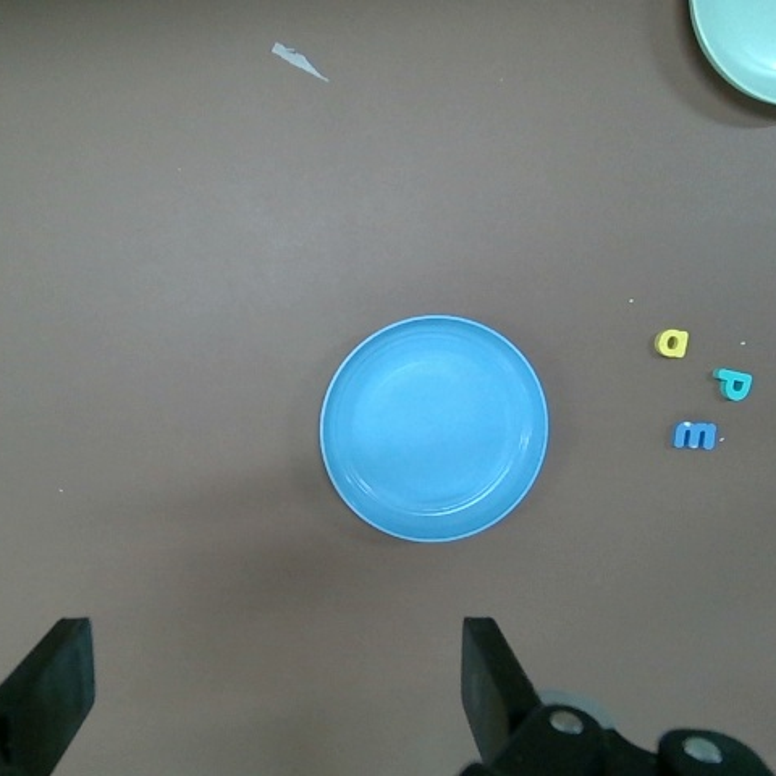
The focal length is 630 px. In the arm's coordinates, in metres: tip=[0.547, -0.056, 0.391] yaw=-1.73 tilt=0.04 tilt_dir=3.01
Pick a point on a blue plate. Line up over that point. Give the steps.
Blue plate: pixel (434, 413)
Spot straight below the gripper: (307, 408)
Error right in the picture ≈ 0.112 m
Error up in the picture ≈ -0.005 m
Picture right, in the arm's axes = (cos(yaw), sin(yaw)) = (cos(-1.73), sin(-1.73)) = (-0.159, -0.987)
Picture up, in the arm's axes = (-sin(yaw), cos(yaw)) = (0.987, -0.159)
Move = error right × picture right + error up × picture up = 0.112 × (-0.159, -0.987) + (-0.005) × (0.987, -0.159) = (-0.023, -0.110) m
New position = tip + move = (0.547, -0.056) + (-0.023, -0.110) = (0.524, -0.166) m
Distance to move = √((-0.023)² + (-0.110)²) = 0.112 m
Lined up before moving (within 0.02 m)? 0.112 ≥ 0.02, so no
